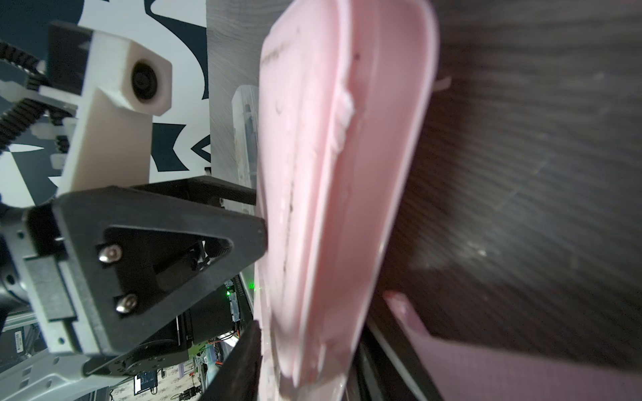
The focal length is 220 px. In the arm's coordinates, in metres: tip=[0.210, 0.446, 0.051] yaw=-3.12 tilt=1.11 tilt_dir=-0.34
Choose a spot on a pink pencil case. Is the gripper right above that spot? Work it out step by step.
Pink pencil case: pixel (348, 54)
Going straight down, the gripper lands at: (361, 307)
Error right in the image ≈ 0.038 m (measured in the arm's xy plane; from this camera angle, the point appears left of the landing spot)
Error up in the image ≈ 0.084 m
Image right, in the arm's axes = (cos(yaw), sin(yaw)) = (cos(-3.12), sin(-3.12)) = (-1.000, -0.022)
Image up, in the arm's axes = (-sin(yaw), cos(yaw)) = (0.022, -1.000)
Move = error right · image right + error up · image up = 0.038 · (-1.000, -0.022) + 0.084 · (0.022, -1.000) = (-0.036, -0.085) m
New position = tip + move = (0.210, 0.446) + (-0.036, -0.085) = (0.174, 0.361) m
Distance to move = √((-0.036)² + (-0.085)²) = 0.092 m
Lined up (within 0.02 m)? 0.092 ≥ 0.02, so no
